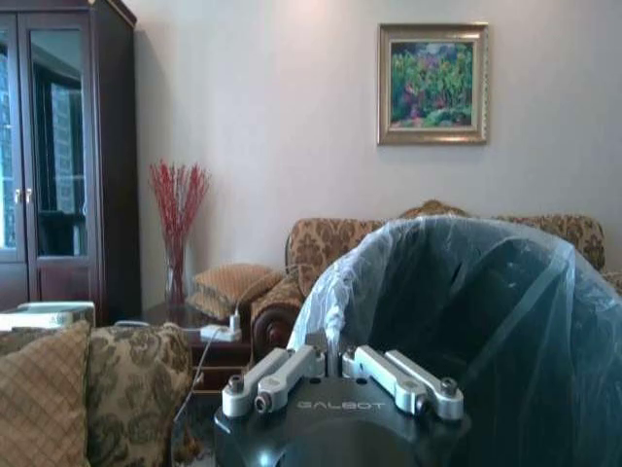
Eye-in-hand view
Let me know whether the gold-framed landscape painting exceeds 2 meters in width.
no
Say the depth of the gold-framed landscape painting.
Roughly 2.35 meters.
